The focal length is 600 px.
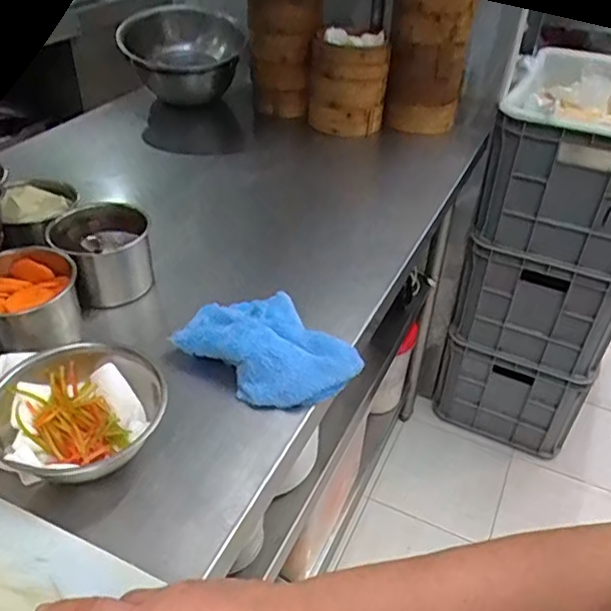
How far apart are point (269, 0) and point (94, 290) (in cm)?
60.7

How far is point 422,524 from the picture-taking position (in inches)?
57.94

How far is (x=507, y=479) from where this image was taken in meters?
1.621

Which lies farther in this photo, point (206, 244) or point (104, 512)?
point (206, 244)

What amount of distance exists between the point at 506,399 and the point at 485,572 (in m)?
1.314

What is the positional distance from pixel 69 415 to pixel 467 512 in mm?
1314

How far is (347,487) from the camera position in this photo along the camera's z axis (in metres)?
1.233

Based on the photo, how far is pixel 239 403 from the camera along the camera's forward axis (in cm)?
61.5

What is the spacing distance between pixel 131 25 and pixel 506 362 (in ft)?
3.627

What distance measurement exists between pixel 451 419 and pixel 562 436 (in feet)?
0.958

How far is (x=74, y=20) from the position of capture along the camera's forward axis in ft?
6.166

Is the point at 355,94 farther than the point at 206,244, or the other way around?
the point at 206,244

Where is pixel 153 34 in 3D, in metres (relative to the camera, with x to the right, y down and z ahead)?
(-0.292, -0.521, 1.154)

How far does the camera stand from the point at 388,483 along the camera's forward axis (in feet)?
5.393

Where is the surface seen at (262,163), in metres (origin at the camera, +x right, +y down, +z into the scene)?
(-0.084, -0.279, 1.180)

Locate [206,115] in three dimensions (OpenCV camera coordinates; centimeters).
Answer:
(-19.6, -37.7, 119.1)

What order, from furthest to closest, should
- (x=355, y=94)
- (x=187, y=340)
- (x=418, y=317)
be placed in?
(x=418, y=317) > (x=355, y=94) > (x=187, y=340)

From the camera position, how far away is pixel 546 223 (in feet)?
4.039

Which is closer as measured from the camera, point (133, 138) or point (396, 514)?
point (133, 138)

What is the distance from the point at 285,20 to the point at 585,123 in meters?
0.522

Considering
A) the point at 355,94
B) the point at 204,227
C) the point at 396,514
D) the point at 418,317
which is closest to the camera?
the point at 355,94

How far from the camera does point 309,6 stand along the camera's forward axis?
0.974m

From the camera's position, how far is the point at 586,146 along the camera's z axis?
3.411 feet
